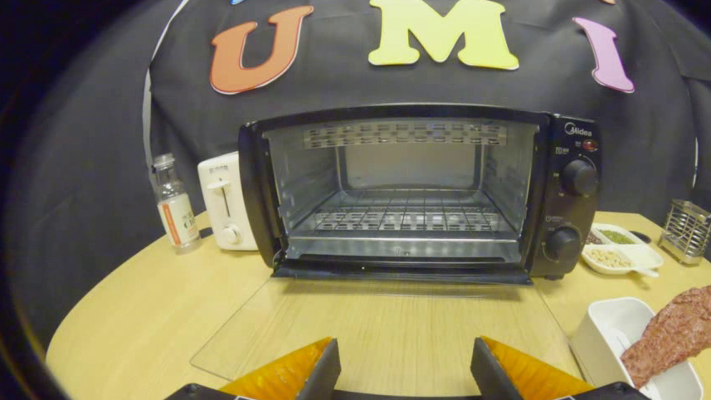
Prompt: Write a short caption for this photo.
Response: An open toaster oven sits on a wooden table in front of a robot gripper.

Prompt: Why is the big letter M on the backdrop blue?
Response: It isn't blue; the M is yellow.

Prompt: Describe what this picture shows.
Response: A gripper with orange pads faces an open, empty black toaster oven on a light wood table, with a bottle, a white toaster and white food containers around it and colorful letters on a dark backdrop.

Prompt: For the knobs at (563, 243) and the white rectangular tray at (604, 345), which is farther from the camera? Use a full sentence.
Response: Of the pair the knobs at (563, 243) and the white rectangular tray at (604, 345), the one farther out is the knobs.

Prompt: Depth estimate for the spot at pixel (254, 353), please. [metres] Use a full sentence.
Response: The camera sees the spot at pixel (254, 353) at a depth of 0.183m.

